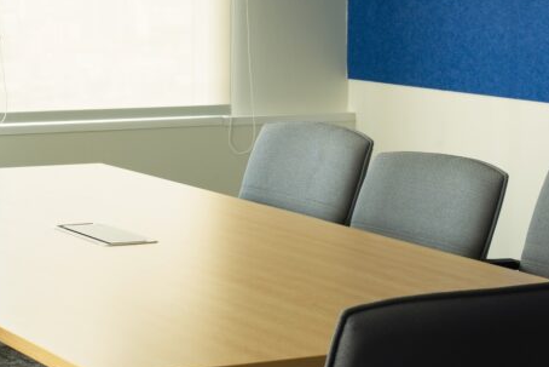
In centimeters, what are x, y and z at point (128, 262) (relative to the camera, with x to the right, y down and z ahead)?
(-35, 19, 353)

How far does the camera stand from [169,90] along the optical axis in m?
6.46

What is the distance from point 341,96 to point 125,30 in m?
1.11

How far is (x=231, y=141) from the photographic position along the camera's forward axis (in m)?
6.53

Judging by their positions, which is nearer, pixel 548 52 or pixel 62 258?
pixel 62 258

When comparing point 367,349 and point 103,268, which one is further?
point 103,268

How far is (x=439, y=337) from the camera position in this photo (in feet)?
7.87

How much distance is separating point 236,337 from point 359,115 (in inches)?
158

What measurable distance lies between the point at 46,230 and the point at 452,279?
1113 millimetres

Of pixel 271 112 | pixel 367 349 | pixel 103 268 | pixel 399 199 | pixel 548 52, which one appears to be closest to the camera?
pixel 367 349

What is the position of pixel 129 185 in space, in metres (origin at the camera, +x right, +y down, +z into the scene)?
(-0.46, 0.01, 4.75)

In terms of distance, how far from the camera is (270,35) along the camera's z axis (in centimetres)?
662

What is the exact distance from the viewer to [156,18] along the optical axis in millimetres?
6387

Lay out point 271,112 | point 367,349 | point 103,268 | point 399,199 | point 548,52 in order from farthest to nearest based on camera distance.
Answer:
point 271,112 → point 548,52 → point 399,199 → point 103,268 → point 367,349

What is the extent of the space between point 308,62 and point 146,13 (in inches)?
32.0

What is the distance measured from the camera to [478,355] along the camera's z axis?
8.07 feet

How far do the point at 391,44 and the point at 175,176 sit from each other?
3.65 ft

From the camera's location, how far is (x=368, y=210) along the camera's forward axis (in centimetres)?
436

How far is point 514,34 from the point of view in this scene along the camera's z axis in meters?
5.83

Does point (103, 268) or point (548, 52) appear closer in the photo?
point (103, 268)

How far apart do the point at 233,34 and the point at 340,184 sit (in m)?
2.13

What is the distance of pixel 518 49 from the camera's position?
19.1 ft

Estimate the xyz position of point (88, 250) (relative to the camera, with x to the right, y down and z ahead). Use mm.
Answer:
(-458, 164, 3659)
